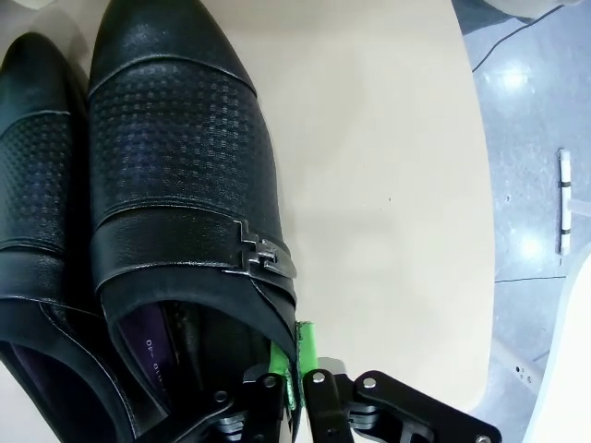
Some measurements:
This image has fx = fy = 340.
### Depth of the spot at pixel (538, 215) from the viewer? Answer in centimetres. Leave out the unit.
98.5

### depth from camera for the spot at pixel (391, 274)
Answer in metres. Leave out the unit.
0.191

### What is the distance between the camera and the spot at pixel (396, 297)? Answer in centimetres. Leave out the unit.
19.5

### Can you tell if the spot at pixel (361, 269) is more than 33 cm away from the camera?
No.

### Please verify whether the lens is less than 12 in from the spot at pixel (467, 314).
Yes.

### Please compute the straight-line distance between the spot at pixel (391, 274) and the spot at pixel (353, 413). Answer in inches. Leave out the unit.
4.4

